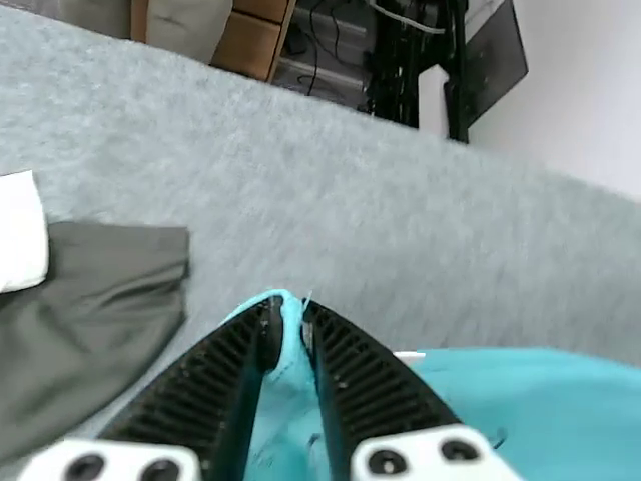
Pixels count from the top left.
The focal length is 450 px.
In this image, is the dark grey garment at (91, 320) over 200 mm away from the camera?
yes
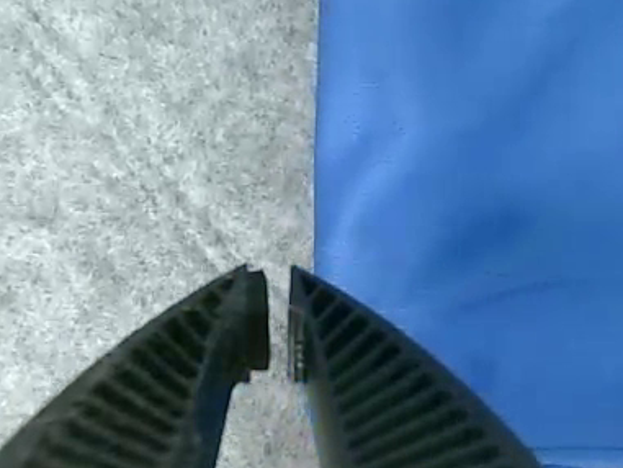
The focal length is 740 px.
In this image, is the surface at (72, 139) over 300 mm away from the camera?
no
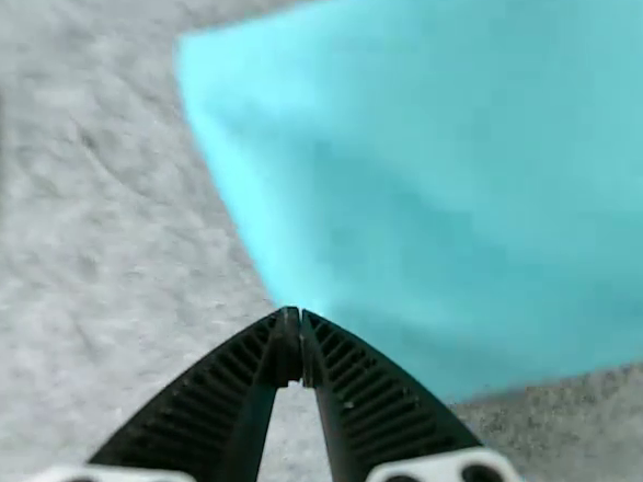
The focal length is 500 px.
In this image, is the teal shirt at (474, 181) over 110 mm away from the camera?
yes
